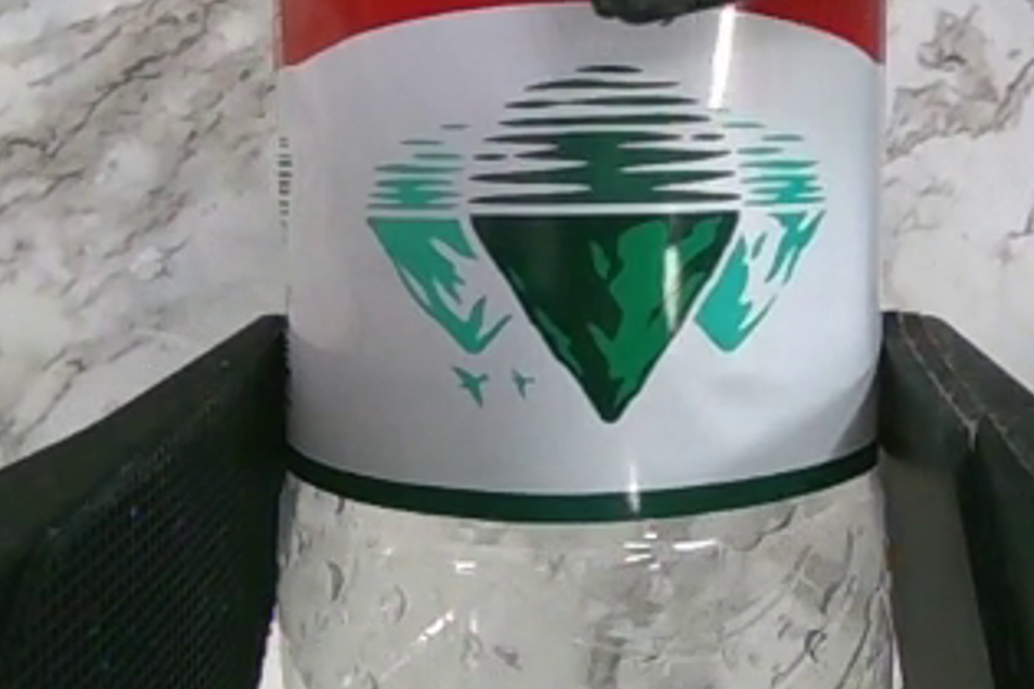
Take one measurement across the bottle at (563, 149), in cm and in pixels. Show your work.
True size: about 5.1 cm
Endpoints: (288, 152), (879, 146)
Size in pixels = sqrt((879 - 288)^2 + (152 - 146)^2) = 591 px
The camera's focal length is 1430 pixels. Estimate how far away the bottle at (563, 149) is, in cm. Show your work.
Depth = focal length * true size / size in pixels = 1430 * 5.1 / 591 = 12.3 cm
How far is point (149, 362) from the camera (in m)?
0.304
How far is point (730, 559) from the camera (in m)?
0.116
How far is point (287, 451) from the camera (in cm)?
12.8
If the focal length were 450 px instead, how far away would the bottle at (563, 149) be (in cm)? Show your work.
Depth = focal length * true size / size in pixels = 450 * 5.1 / 591 = 3.9 cm
